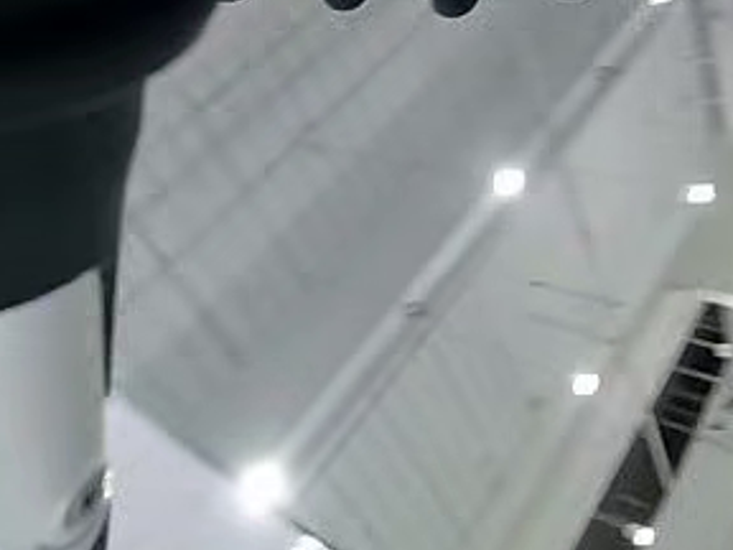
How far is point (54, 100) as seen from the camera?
5.7cm

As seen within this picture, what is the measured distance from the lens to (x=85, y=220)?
0.219 ft

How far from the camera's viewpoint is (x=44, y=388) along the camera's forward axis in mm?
72

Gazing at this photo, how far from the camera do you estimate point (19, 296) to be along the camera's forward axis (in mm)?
65

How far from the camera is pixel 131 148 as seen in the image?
0.072 metres

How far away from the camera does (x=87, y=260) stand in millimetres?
69
